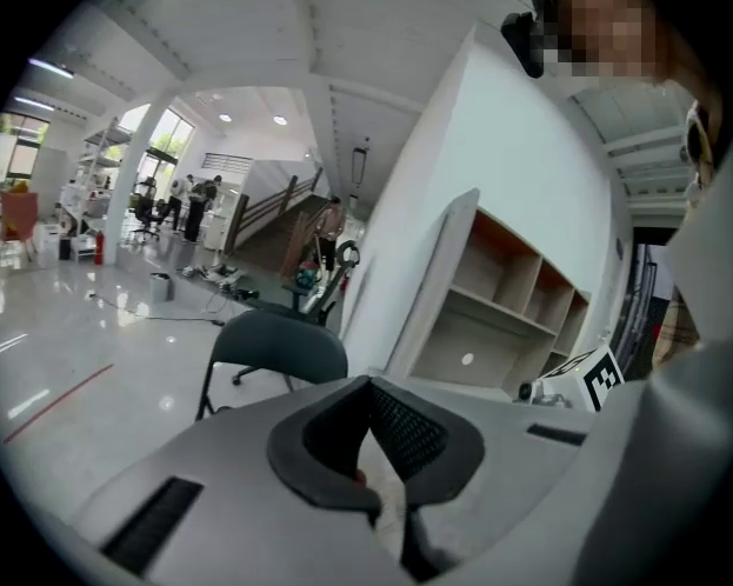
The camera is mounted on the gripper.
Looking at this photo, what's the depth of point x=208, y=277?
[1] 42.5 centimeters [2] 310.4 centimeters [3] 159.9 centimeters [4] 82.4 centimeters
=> 3
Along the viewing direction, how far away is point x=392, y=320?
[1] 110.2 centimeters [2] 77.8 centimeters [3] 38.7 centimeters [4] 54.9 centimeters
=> 4
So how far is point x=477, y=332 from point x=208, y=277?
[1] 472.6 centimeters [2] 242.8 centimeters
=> 2
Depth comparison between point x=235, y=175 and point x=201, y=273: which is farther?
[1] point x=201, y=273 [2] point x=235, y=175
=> 2
